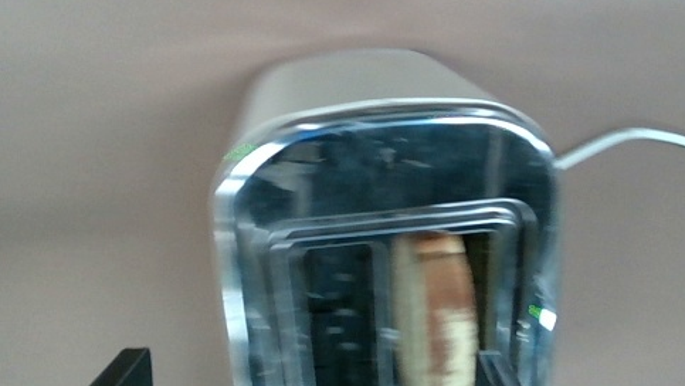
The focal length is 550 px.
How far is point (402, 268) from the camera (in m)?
0.24
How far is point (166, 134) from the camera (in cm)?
39.0
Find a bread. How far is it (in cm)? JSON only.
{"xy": [434, 317], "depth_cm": 23.8}
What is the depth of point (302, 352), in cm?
25.3
